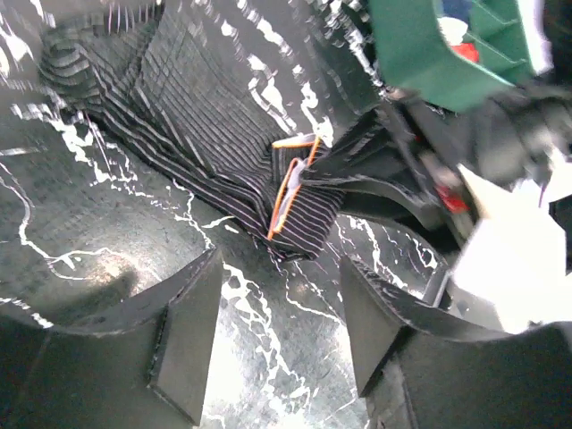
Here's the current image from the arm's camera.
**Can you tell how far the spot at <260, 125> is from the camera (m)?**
About 0.284 meters.

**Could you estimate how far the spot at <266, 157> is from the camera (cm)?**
About 28.2 centimeters.

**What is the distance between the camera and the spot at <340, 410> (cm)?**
About 27.6 centimeters.

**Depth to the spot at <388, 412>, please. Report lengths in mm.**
About 85 millimeters.

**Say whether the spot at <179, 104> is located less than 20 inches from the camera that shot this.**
Yes.

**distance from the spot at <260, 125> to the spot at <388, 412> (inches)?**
About 9.4 inches.

